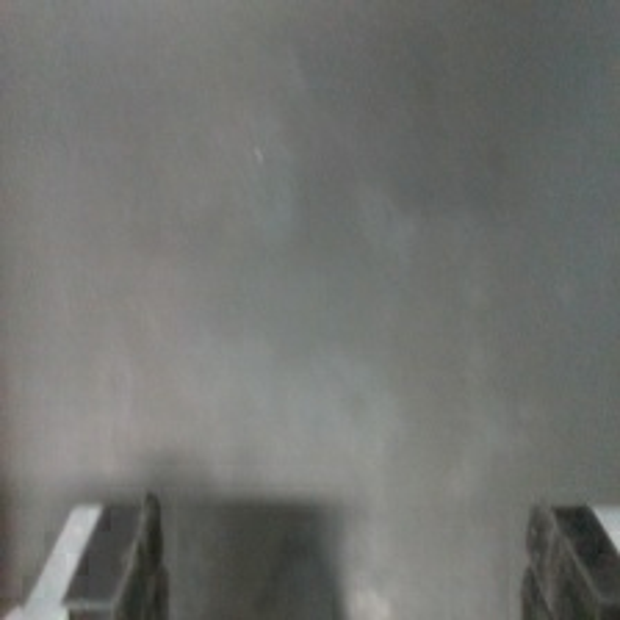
For this image, determine the depth of the point at (189, 327).
[A] 8.4 in [B] 1.5 in [C] 4.7 in [D] 2.6 in
Answer: C
The point at (372, 477) is how far from the point at (189, 327)?
[A] 1.1 in [B] 1.6 in [C] 2.3 in
Answer: C
Is the point at (355, 106) in excess of 2 in from the lens?
[A] No [B] Yes
Answer: B
Depth to the point at (6, 286), please.
[A] 4.5 in [B] 2.1 in [C] 9.7 in [D] 21.0 in
Answer: A
What depth would a depth sensor at the camera report for the point at (588, 106)?
[A] 4.6 in [B] 8.3 in
Answer: A
